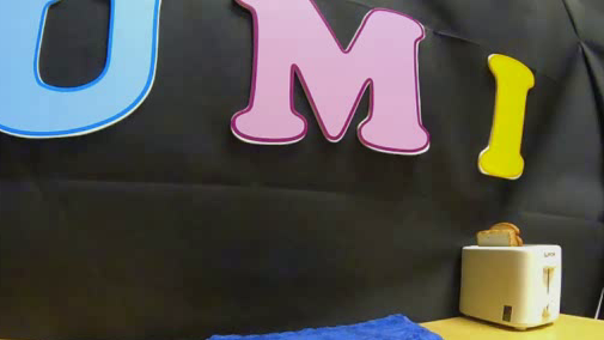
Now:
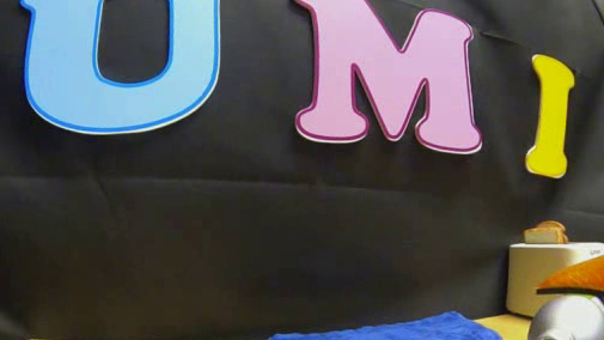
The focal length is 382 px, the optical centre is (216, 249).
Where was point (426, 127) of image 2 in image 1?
[369, 128]
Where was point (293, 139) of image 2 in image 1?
[229, 141]
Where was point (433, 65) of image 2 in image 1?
[379, 65]
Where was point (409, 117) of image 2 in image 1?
[351, 118]
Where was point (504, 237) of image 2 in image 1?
[455, 239]
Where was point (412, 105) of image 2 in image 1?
[354, 106]
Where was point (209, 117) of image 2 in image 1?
[146, 120]
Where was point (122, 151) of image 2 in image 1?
[61, 154]
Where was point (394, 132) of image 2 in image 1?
[334, 133]
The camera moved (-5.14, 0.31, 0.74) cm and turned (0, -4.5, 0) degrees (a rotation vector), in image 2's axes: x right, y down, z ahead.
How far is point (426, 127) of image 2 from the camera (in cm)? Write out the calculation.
In image 1: (369, 128)
Lens distortion: too large to triangulate
Depth: about 54.3 cm
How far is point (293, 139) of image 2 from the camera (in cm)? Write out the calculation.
In image 1: (229, 141)
Lens distortion: too large to triangulate
Depth: about 53.7 cm
